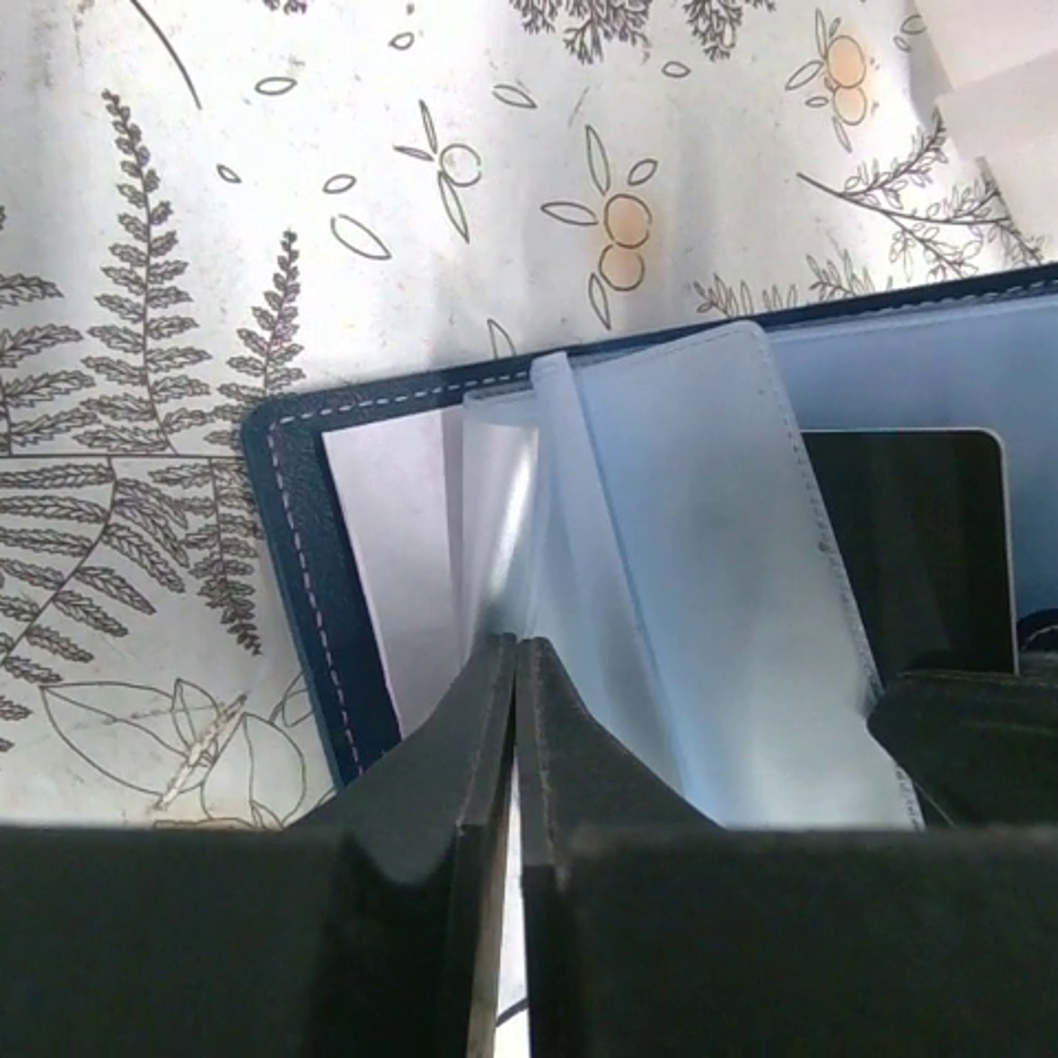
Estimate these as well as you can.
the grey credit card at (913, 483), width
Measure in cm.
About 2.3 cm, judging by the image.

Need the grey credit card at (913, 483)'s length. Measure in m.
Roughly 0.034 m.

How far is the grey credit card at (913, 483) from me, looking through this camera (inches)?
I'd estimate 5.3 in.

